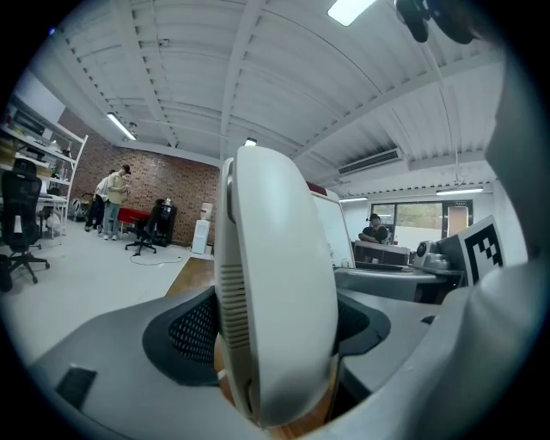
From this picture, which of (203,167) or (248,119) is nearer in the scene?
(248,119)

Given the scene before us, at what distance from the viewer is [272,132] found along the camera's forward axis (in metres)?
2.250

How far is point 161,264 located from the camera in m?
1.722

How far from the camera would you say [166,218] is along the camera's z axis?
2.556m

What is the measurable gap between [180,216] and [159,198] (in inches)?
31.41

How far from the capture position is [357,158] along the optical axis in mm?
2404

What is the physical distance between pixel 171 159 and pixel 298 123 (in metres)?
3.397

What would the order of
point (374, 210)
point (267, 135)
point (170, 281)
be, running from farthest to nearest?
point (374, 210) > point (267, 135) > point (170, 281)

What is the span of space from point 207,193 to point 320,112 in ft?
10.420

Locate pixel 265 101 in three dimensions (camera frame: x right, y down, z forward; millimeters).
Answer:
(-123, -1731, 1548)

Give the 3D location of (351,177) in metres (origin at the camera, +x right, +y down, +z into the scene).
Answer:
(1.782, -0.942, 2.687)

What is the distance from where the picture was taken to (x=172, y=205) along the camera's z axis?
2648mm

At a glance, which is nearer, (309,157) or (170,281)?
(170,281)

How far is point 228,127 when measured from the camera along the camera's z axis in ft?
7.327

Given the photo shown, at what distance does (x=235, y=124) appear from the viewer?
213.0cm

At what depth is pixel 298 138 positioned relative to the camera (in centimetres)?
230.1

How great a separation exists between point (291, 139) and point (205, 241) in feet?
9.814
